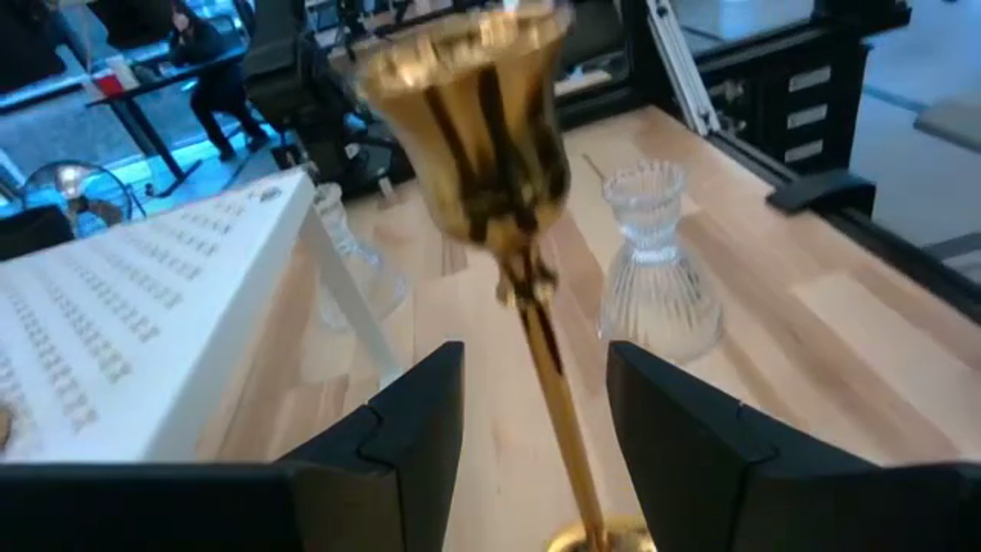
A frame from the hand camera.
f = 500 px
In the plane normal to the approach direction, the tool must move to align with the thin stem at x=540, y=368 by 0 millimeters to the right and 2 millimeters down.
